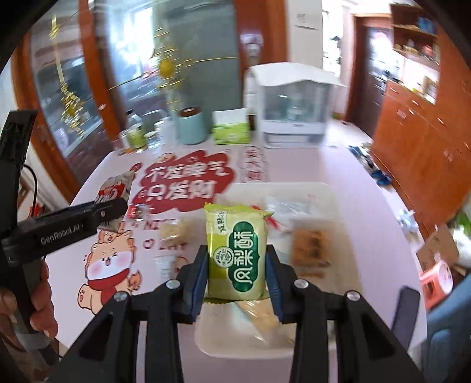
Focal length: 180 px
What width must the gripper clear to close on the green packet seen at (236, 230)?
0.034 m
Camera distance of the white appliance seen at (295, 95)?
0.468 m
